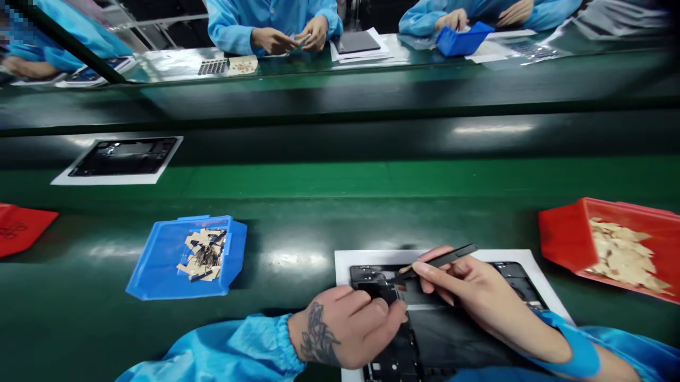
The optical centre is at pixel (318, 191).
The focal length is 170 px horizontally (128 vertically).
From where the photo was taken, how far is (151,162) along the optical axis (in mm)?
435

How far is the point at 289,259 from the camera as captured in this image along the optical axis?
0.278 meters

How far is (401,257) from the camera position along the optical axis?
26.2 centimetres

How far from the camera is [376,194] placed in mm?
329

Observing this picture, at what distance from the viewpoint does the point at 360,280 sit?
0.249 metres

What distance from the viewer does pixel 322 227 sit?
0.301 metres

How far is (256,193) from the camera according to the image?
1.174 ft

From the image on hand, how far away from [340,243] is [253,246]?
0.492 feet

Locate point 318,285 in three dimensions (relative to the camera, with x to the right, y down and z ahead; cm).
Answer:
(0.0, 18.6, 25.3)

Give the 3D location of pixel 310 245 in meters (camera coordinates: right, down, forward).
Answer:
(-0.013, 0.119, 0.287)

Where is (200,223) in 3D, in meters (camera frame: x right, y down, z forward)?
(-0.224, 0.079, 0.322)

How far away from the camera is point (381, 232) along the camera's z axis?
0.287m

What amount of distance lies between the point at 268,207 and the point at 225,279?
16.1cm

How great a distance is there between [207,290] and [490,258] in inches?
16.11

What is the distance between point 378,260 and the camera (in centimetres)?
26.2

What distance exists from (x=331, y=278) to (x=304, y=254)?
0.061m

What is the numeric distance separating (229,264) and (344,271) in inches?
6.54
